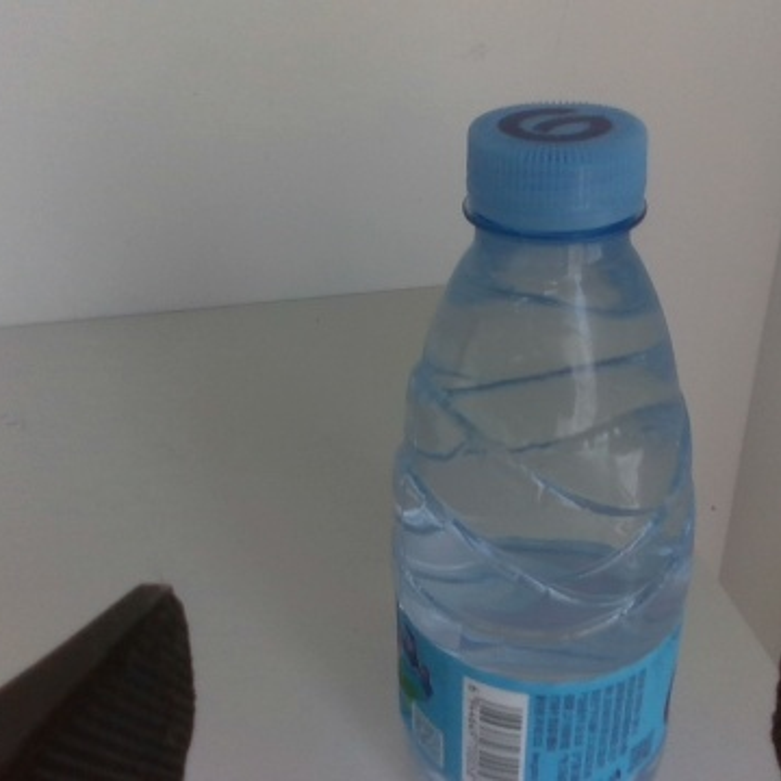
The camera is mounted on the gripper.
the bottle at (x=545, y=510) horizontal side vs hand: Right
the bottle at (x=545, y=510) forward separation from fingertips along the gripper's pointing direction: 0.07 m
